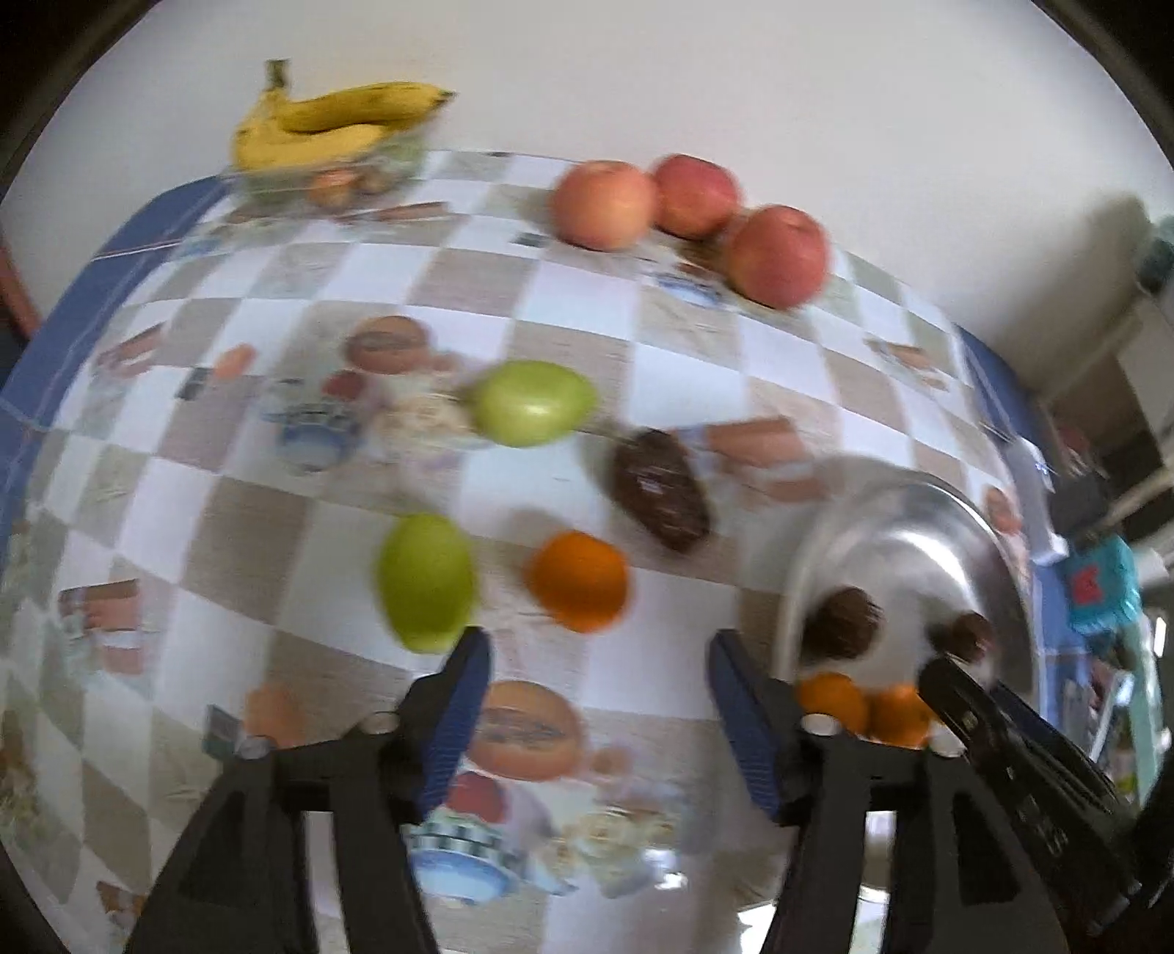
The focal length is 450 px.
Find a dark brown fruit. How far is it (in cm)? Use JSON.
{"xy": [661, 489], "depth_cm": 17.9}
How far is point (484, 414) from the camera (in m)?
0.177
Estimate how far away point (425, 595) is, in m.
0.139
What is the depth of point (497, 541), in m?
0.186
